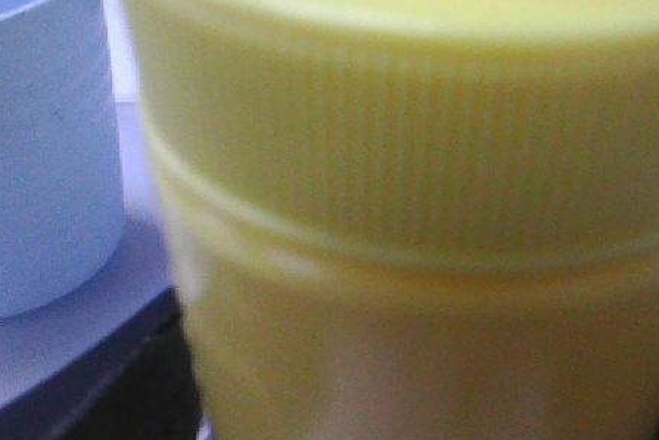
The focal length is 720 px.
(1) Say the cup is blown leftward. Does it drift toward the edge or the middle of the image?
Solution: the edge
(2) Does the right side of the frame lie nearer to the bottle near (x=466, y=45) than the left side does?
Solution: yes
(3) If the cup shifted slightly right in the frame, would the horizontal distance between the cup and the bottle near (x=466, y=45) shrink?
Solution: yes
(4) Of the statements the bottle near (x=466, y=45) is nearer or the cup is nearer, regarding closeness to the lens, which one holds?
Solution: the bottle is nearer
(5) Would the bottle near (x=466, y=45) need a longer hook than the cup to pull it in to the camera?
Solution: no
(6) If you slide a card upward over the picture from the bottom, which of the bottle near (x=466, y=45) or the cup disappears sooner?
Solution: the cup
